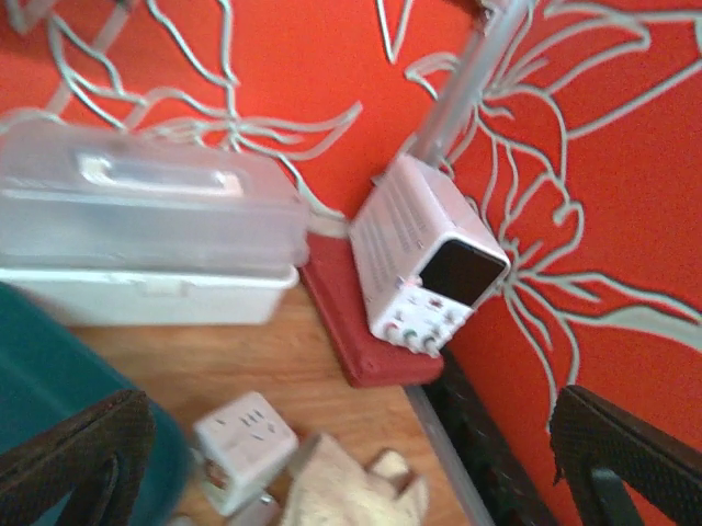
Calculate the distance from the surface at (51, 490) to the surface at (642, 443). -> 9.2 cm.
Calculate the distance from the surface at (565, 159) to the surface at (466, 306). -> 18.2 cm.
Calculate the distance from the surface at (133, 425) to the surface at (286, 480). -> 29.6 cm.
